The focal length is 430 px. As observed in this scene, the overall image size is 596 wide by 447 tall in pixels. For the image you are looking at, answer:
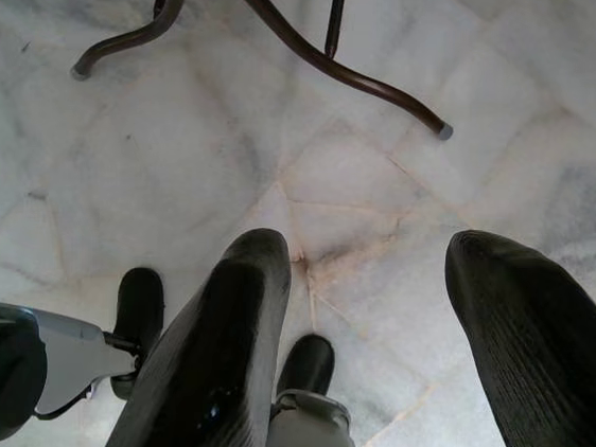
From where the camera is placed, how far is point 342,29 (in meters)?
0.723

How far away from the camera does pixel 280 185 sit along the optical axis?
0.695 m

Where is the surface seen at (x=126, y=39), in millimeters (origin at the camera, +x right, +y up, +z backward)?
(-251, 270, -625)

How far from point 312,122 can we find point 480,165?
0.918 ft

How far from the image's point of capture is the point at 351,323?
2.124 feet

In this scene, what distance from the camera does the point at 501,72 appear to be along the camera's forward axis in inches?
27.40

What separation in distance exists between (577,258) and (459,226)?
0.185 meters

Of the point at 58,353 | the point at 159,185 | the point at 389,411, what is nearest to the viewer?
the point at 58,353

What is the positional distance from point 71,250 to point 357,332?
484mm

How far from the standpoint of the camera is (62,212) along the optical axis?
724 millimetres

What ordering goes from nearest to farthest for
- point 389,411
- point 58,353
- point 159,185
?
1. point 58,353
2. point 389,411
3. point 159,185

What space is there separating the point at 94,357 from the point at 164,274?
9.36 inches

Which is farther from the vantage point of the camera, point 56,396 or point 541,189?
point 541,189

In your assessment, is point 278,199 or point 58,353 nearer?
point 58,353

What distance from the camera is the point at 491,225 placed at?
0.660 metres

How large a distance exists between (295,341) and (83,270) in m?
0.366

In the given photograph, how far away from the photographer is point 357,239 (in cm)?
66.9

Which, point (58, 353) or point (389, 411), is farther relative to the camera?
point (389, 411)

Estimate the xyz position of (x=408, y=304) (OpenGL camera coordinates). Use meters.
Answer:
(0.167, -0.123, -0.645)

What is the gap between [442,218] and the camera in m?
0.665

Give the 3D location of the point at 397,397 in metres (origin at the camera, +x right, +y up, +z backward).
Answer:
(0.145, -0.255, -0.626)

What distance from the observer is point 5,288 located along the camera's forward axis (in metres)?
0.714

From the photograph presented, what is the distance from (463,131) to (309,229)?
0.296 m
